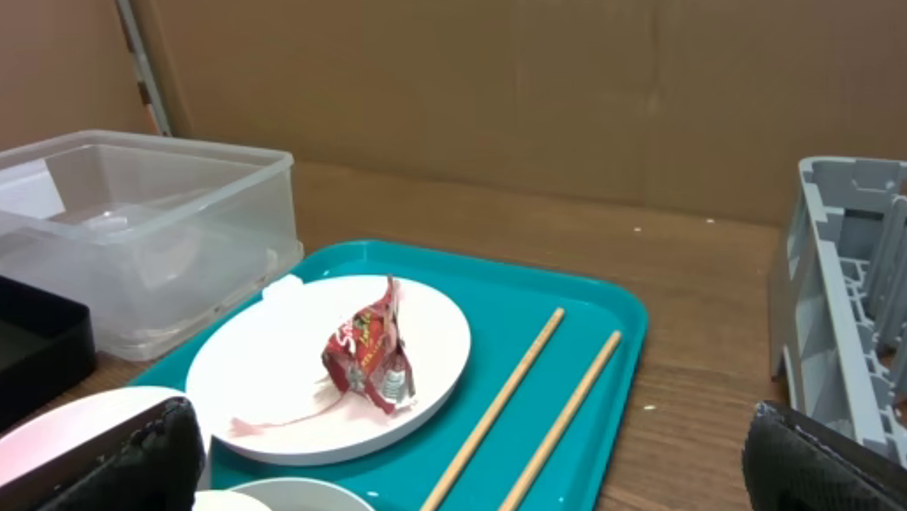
Given the crinkled red-and-white snack wrapper at (x=367, y=346) and the teal plastic tray at (x=590, y=298), the object more distant from the gripper's fingertips is the teal plastic tray.
Since the round white plate at (x=265, y=374) won't move, the teal plastic tray at (x=590, y=298) must go to the left in the image to meet it.
